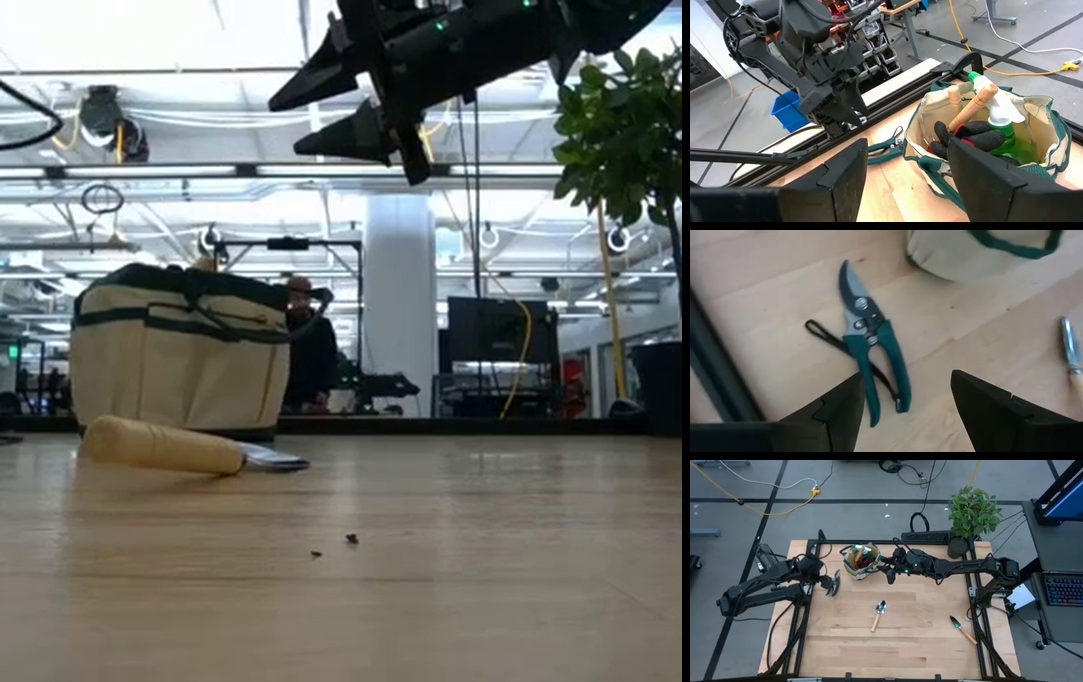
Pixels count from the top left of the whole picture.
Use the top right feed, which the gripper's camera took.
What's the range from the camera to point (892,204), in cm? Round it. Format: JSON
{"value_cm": 36}
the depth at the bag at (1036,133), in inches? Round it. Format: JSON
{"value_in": 10}
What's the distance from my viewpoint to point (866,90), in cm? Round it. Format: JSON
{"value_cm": 225}
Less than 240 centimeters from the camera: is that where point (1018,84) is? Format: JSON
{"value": true}
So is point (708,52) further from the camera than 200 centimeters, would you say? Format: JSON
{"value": true}
